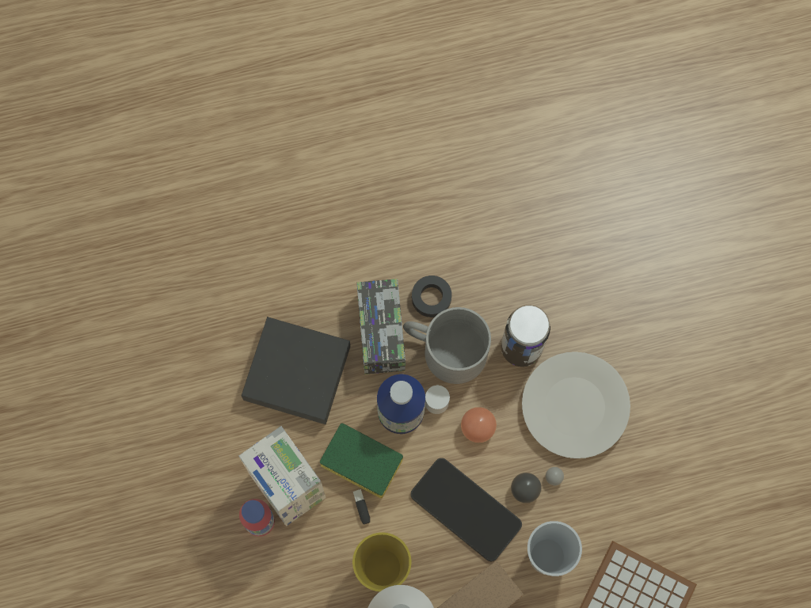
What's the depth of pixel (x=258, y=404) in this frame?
2.28 m
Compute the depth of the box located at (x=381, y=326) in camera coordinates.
2.24 m
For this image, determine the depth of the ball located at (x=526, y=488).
2.21 m
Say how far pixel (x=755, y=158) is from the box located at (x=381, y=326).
0.63 m
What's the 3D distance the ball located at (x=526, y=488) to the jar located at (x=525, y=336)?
0.22 m
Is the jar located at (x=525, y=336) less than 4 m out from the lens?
Yes
